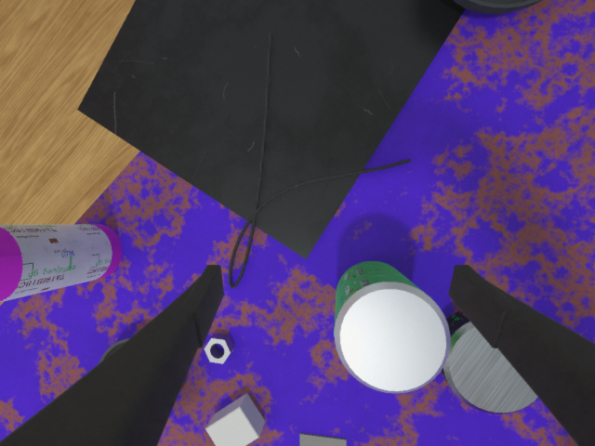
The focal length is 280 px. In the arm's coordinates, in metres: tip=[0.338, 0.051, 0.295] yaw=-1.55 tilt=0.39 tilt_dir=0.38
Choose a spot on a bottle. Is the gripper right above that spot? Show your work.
Bottle: pixel (54, 256)
Going straight down, the gripper lands at: (338, 241)
Gap right in the image ≈ -0.253 m
Gap up in the image ≈ -0.011 m
Image right, in the arm's axes = (cos(yaw), sin(yaw)) = (cos(-1.55), sin(-1.55)) = (0.021, -1.000)
Image up, in the arm's axes = (-sin(yaw), cos(yaw)) = (1.000, 0.021)
Move = gap right · image right + gap up · image up = -0.253 · (0.021, -1.000) + (-0.011) · (1.000, 0.021) = (-0.016, 0.253) m
Goal = tip + move = (0.338, 0.051) + (-0.016, 0.253) = (0.322, 0.304) m
Distance to move = √((-0.016)² + 0.253²) = 0.254 m
Lined up (within 0.02 m)? 0.254 ≥ 0.02, so no
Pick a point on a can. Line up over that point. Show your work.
Can: pixel (389, 329)
Going straight down, the gripper lands at: (338, 241)
Gap right in the image ≈ 0.033 m
Gap up in the image ≈ -0.051 m
Image right, in the arm's axes = (cos(yaw), sin(yaw)) = (cos(-1.55), sin(-1.55)) = (0.021, -1.000)
Image up, in the arm's axes = (-sin(yaw), cos(yaw)) = (1.000, 0.021)
Move = gap right · image right + gap up · image up = 0.033 · (0.021, -1.000) + (-0.051) · (1.000, 0.021) = (-0.050, -0.034) m
Goal = tip + move = (0.338, 0.051) + (-0.050, -0.034) = (0.288, 0.017) m
Distance to move = √((-0.050)² + (-0.034)²) = 0.060 m
Lined up already (within 0.02 m)? 0.060 ≥ 0.02, so no
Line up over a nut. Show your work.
Nut: pixel (214, 350)
Going straight down, the gripper lands at: (338, 241)
Gap right in the image ≈ -0.136 m
Gap up in the image ≈ -0.122 m
Image right, in the arm's axes = (cos(yaw), sin(yaw)) = (cos(-1.55), sin(-1.55)) = (0.021, -1.000)
Image up, in the arm's axes = (-sin(yaw), cos(yaw)) = (1.000, 0.021)
Move = gap right · image right + gap up · image up = -0.136 · (0.021, -1.000) + (-0.122) · (1.000, 0.021) = (-0.125, 0.133) m
Goal = tip + move = (0.338, 0.051) + (-0.125, 0.133) = (0.213, 0.184) m
Distance to move = √((-0.125)² + 0.133²) = 0.183 m
Lined up already (within 0.02 m)? 0.183 ≥ 0.02, so no
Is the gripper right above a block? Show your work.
Block: pixel (236, 424)
Going straight down, the gripper lands at: (338, 241)
Gap right in the image ≈ -0.103 m
Gap up in the image ≈ -0.186 m
Image right, in the arm's axes = (cos(yaw), sin(yaw)) = (cos(-1.55), sin(-1.55)) = (0.021, -1.000)
Image up, in the arm's axes = (-sin(yaw), cos(yaw)) = (1.000, 0.021)
Move = gap right · image right + gap up · image up = -0.103 · (0.021, -1.000) + (-0.186) · (1.000, 0.021) = (-0.188, 0.099) m
Goal = tip + move = (0.338, 0.051) + (-0.188, 0.099) = (0.150, 0.150) m
Distance to move = √((-0.188)² + 0.099²) = 0.212 m
Lined up (within 0.02 m)? 0.212 ≥ 0.02, so no
